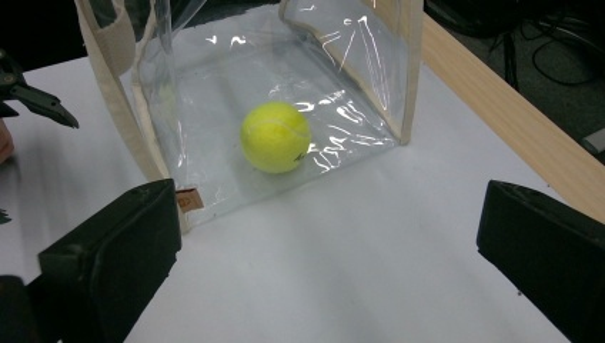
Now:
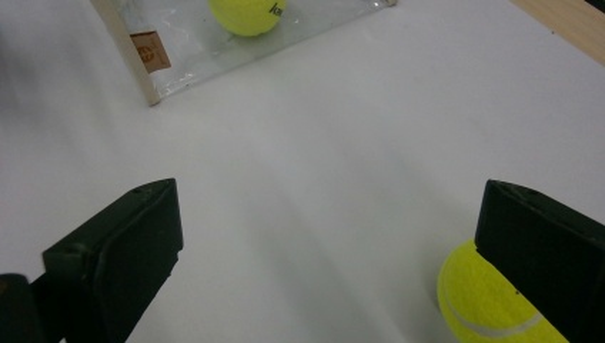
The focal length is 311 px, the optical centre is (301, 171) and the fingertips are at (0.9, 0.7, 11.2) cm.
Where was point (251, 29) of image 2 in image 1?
[276, 167]
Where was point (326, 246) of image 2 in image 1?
out of view
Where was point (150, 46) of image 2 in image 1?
[189, 197]
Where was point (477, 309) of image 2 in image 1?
out of view
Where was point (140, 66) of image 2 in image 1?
[177, 208]
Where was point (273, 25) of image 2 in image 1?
[296, 169]
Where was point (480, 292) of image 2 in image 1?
out of view
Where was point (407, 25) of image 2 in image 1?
[416, 162]
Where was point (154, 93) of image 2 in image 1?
[185, 224]
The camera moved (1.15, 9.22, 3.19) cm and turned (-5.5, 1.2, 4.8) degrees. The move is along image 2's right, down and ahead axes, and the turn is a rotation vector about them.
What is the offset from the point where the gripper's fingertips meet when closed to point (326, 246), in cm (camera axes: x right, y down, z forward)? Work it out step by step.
Same point in image 1: out of view, so can't triangulate
Estimated depth ≈ 20.4 cm
Right of the camera = (x - centre x) × depth / focal length = (326 - 301) × 20.4 / 311 = 1.6 cm
Down from the camera = (y - centre y) × depth / focal length = (246 - 171) × 20.4 / 311 = 4.9 cm
From the fingertips = (right, down, depth) - fingertips = (1.6, 4.9, 20.4) - (0.9, 0.7, 11.2) = (0.7, 4.2, 9.2) cm
Between the fingers? no
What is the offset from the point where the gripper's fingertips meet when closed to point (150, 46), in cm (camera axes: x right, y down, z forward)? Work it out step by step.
Same point in image 1: (189, 197)
Lens distortion: small
Corrected for the turn = (189, 197) rotated by (5.5, -1.2, -4.8) degrees = (183, 177)
Parallax in y = 177 - 46 = 131 px
Pixels from centre = 177 - 171 = 6 px
Depth = (focal length × move down - pixels from centre × move ahead) / parallax = (311 × 9.22 - 6 × 3.19) / 131 = (2867.42 - 19.14) / 131 = 2848.28 / 131 = 21.7 cm
Right of the camera = (x - centre x) × depth / focal length = (150 - 301) × 21.7 / 311 = -10.5 cm
Down from the camera = (y - centre y) × depth / focal length = (46 - 171) × 21.7 / 311 = -8.7 cm
From the fingertips = (right, down, depth) - fingertips = (-10.5, -8.7, 21.7) - (0.9, 0.7, 11.2) = (-11.4, -9.4, 10.5) cm
Between the fingers? no
